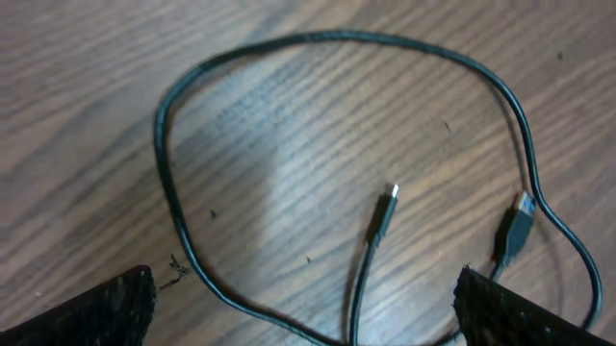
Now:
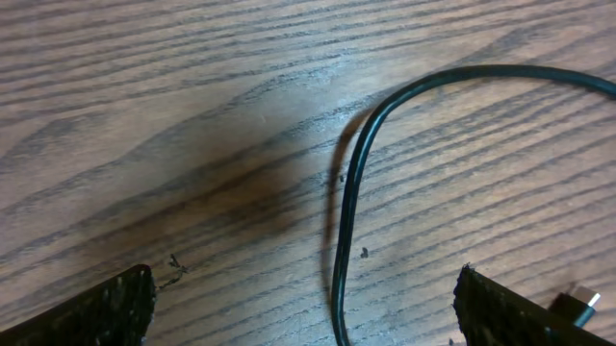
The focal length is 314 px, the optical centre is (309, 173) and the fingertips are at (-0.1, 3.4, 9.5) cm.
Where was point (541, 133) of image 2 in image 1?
[321, 82]
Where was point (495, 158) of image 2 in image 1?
[291, 111]
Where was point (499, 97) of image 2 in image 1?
[276, 65]
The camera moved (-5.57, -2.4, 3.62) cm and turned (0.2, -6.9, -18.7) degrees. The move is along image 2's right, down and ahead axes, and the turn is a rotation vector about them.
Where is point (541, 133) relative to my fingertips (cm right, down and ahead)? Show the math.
Same point in image 1: (321, 82)
Lens distortion: small
Corrected for the turn = (321, 82) rotated by (-0.2, 6.9, 18.7) degrees = (388, 97)
Shift in x = 388 - 541 = -153 px
Pixels from centre = 388 - 309 = 79 px
Depth = (focal length · move right - pixels from centre · move ahead) / shift = (314 · (-5.57) - 79 · 3.62) / (-153) = (-1748.98 - 285.98) / (-153) = -2034.96 / (-153) = 13.3 cm
Right of the camera ≈ 10.0 cm
Down from the camera ≈ -1.8 cm
From the fingertips = (right, down, depth) - fingertips = (10.0, -1.8, 13.3) - (-0.1, 3.4, 9.5) = (10.1, -5.2, 3.8) cm
If I closed now, would that point be between the fingertips? no
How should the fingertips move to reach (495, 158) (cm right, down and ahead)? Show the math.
Same point in image 1: (291, 111)
Lens distortion: small
Corrected for the turn = (291, 111) rotated by (-0.2, 6.9, 18.7) degrees = (349, 115)
Shift in x = 349 - 495 = -146 px
Pixels from centre = 349 - 309 = 40 px
Depth = (focal length · move right - pixels from centre · move ahead) / shift = (314 · (-5.57) - 40 · 3.62) / (-146) = (-1748.98 - 144.8) / (-146) = -1893.78 / (-146) = 13.0 cm
Right of the camera = (x - centre x) · depth / focal length = (495 - 309) · 13.0 / 314 = 7.7 cm
Down from the camera = (y - centre y) · depth / focal length = (158 - 173) · 13.0 / 314 = -0.6 cm
From the fingertips = (right, down, depth) - fingertips = (7.7, -0.6, 13.0) - (-0.1, 3.4, 9.5) = (7.8, -4.0, 3.5) cm
If I closed now, would that point be between the fingertips? no
